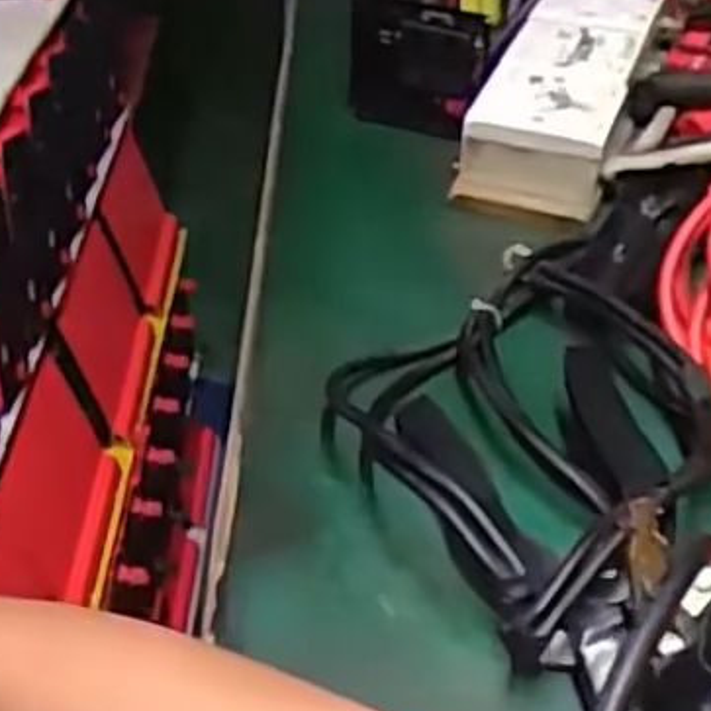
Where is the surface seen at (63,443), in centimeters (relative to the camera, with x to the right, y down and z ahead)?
(-23.3, 7.0, 94.4)

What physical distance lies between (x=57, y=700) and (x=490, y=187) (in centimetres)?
45.0

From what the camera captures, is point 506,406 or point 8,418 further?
point 8,418

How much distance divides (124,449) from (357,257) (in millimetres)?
341

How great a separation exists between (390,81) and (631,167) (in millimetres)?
187

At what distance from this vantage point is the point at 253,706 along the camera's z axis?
38.3cm

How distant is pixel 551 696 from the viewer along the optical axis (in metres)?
0.46

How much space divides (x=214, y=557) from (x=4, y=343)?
0.951ft

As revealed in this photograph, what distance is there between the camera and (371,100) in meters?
0.84

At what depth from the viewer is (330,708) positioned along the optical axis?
39.0 centimetres

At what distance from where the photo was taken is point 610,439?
1.718 ft

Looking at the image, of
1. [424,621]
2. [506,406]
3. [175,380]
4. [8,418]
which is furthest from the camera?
[175,380]

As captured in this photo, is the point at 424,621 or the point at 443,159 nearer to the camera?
the point at 424,621

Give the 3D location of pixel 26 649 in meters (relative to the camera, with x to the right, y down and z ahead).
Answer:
(-0.107, 0.095, 0.382)

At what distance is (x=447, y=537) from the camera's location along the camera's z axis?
49.6 cm

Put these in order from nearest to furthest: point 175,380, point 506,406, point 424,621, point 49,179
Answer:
point 424,621 → point 506,406 → point 49,179 → point 175,380

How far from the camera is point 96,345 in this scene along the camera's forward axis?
1.05 m

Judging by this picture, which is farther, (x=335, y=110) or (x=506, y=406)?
(x=335, y=110)

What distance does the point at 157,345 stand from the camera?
109.3cm

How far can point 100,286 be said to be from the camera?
1069mm

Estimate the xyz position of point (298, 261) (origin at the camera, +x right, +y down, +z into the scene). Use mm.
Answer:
(-35, -57, 723)

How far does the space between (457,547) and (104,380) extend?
0.62 m

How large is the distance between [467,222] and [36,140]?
0.30 metres
